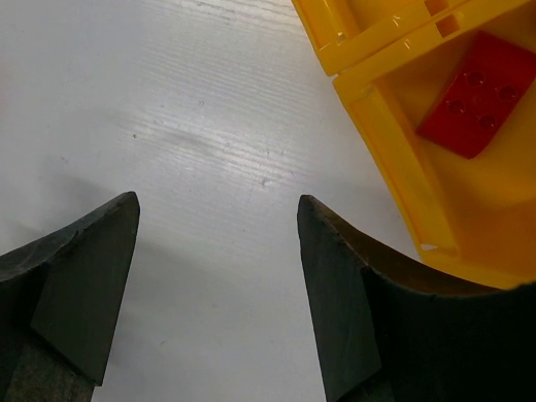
<question>How wide does the hand have to open to take the red brick?</question>
<answer>My estimate is 3.2 cm.</answer>
<question>how far is it the orange-yellow tray @ (388, 145) to the red brick @ (479, 95)</question>
<answer>5.1 cm or so.</answer>
<question>Estimate depth: the red brick.</question>
<answer>Depth: 20.1 cm.</answer>
<question>length the red brick please</question>
<answer>6.0 cm or so.</answer>
